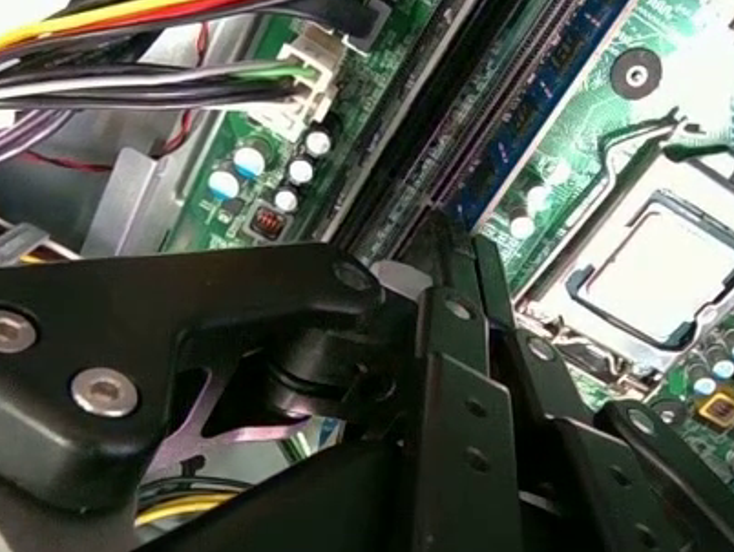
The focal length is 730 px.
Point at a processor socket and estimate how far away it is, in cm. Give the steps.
Location: (665, 254)
Edges: (589, 340), (733, 180)
Apparent size = √((733 - 589)² + (340 - 180)²) = 215 px
True size ≈ 5.6 cm
Distance from the camera = focal length × true size / apparent size = 730 × 5.6 / 215 = 19.0 cm
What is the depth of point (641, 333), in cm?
20.2
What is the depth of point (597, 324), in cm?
20.1
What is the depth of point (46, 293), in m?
0.084
